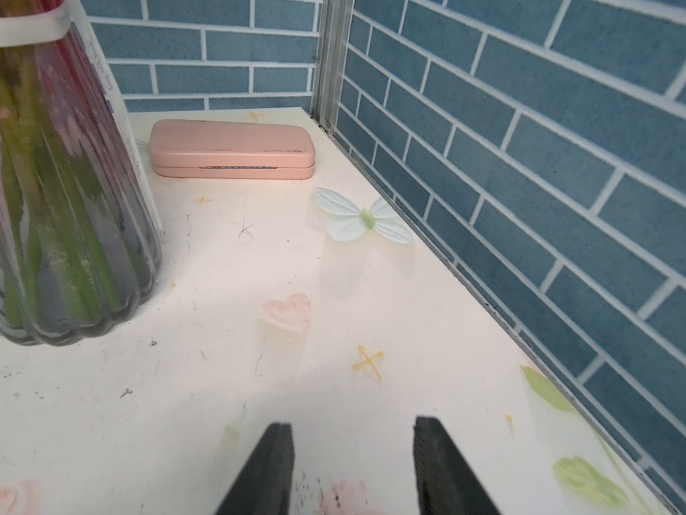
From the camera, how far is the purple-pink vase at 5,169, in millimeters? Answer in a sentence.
In camera coordinates, the purple-pink vase at 5,169 has a depth of 164 mm.
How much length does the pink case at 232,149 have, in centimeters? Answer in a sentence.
The physical length of the pink case at 232,149 comes to roughly 16.8 cm.
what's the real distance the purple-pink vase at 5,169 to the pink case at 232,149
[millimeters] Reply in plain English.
Straight-line distance, the purple-pink vase at 5,169 to the pink case at 232,149: 228 mm.
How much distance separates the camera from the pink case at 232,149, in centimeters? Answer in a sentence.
The distance from the camera to the pink case at 232,149 is 38.3 cm.
